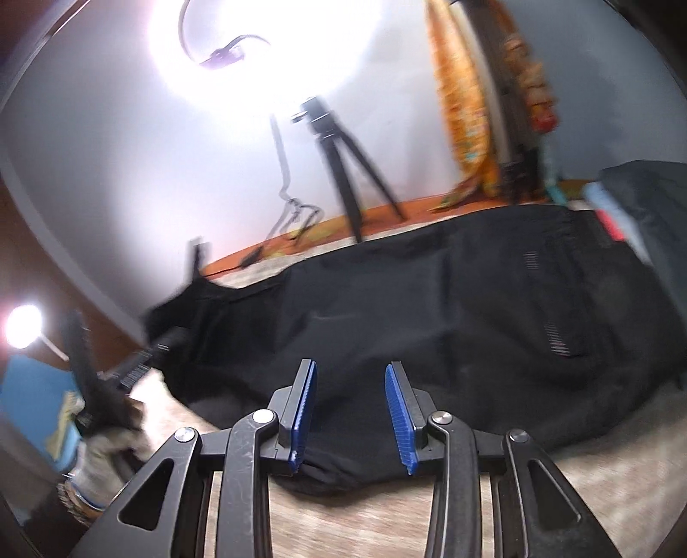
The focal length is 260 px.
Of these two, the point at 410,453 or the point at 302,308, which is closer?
the point at 410,453

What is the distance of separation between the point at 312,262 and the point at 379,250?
0.258ft

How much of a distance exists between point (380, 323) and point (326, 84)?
12.39 inches

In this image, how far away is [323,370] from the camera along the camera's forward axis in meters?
0.201

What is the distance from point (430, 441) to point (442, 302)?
142mm

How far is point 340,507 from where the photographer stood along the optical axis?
14.7 cm

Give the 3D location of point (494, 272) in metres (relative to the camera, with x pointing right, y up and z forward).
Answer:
(0.123, 0.021, 0.193)

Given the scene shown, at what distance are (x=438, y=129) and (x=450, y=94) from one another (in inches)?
2.92

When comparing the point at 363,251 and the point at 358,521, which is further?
the point at 363,251

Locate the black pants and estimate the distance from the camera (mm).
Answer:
[430, 309], 197 mm

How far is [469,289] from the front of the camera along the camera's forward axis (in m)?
0.194

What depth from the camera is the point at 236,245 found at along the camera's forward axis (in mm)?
527

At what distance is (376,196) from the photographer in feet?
1.258

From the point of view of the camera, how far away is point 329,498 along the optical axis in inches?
6.04

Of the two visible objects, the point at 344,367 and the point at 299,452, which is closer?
the point at 299,452

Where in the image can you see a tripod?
(344, 172)

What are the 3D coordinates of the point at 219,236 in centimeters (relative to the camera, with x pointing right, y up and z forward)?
(-26.9, 13.1, 51.4)

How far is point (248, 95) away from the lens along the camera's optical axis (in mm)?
280

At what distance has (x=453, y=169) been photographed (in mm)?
321
